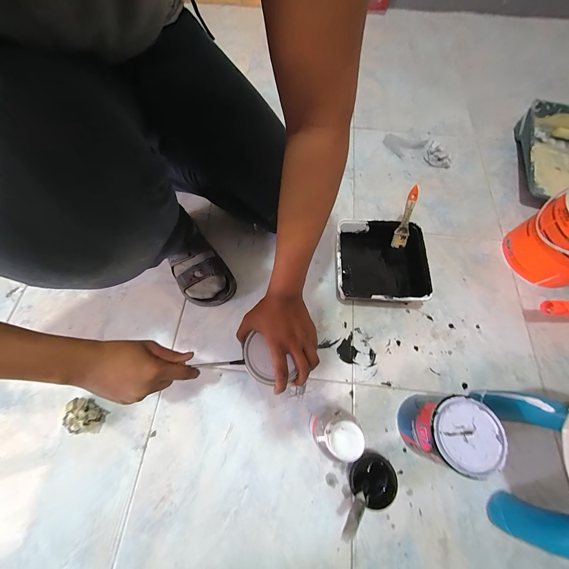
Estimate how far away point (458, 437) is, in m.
0.388
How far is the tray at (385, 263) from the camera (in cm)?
60.3
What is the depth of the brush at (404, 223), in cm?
59.5
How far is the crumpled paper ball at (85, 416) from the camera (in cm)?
48.8
